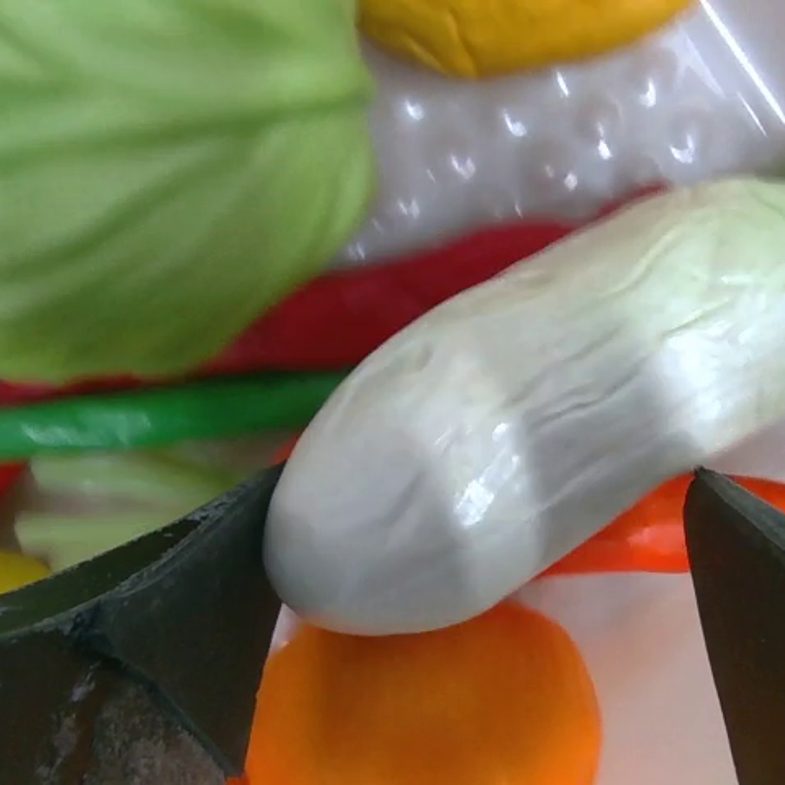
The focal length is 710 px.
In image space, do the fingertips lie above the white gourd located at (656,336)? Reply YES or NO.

NO

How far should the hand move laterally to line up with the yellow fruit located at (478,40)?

0.3 cm left

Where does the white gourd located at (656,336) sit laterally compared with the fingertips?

2.7 cm right

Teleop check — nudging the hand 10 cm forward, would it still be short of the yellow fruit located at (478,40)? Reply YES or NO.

NO

